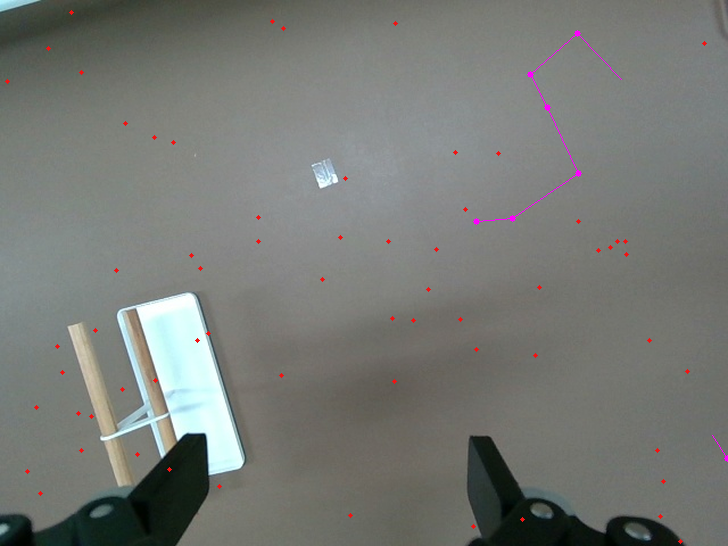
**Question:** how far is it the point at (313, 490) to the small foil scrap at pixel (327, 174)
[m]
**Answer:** 0.410

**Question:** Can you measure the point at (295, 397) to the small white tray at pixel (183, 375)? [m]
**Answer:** 0.146

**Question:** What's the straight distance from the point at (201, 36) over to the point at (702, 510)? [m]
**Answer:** 0.858

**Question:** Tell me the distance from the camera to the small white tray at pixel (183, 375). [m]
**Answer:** 0.565

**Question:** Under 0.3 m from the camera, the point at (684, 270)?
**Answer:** No.

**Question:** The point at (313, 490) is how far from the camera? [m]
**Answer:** 0.579

